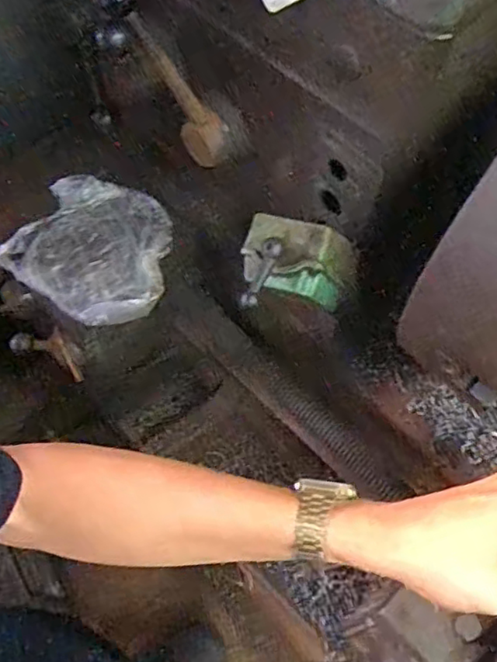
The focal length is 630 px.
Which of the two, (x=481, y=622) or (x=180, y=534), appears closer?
(x=180, y=534)

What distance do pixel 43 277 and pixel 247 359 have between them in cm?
32.2

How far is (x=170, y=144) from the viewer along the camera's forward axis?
2.710 ft

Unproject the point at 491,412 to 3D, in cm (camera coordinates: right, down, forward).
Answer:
(31.3, 10.5, 81.4)

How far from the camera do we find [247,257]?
622 millimetres

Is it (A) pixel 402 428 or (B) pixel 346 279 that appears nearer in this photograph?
(B) pixel 346 279

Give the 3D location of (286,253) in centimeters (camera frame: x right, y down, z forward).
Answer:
(3.7, -7.5, 60.4)

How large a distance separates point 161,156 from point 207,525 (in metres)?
0.59

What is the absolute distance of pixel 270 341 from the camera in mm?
928

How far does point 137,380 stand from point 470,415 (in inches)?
19.82

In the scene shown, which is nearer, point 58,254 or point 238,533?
point 238,533

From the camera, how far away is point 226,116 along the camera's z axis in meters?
0.66

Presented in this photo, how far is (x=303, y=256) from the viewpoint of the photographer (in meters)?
0.60

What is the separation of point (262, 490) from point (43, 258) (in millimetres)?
567

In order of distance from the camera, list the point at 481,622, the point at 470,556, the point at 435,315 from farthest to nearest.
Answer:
the point at 481,622, the point at 435,315, the point at 470,556

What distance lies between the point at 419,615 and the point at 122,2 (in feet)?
2.01

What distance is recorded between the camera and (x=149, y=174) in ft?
2.84

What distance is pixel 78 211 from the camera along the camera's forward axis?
861 mm

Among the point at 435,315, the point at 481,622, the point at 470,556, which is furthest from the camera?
the point at 481,622

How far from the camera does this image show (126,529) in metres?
0.39

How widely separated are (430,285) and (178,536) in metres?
0.27

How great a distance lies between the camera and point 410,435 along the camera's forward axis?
861mm

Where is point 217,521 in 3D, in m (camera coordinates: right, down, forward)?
(-0.019, 0.115, 0.377)
